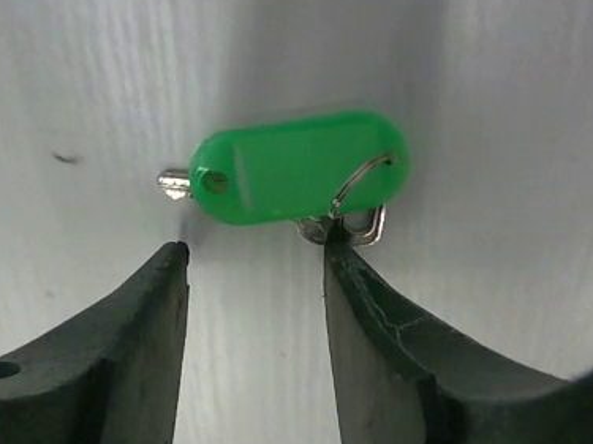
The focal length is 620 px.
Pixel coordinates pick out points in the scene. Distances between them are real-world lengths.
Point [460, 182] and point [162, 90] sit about 6.8 cm from each other.
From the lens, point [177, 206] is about 14.7 cm away.
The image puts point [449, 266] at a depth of 15.2 cm.
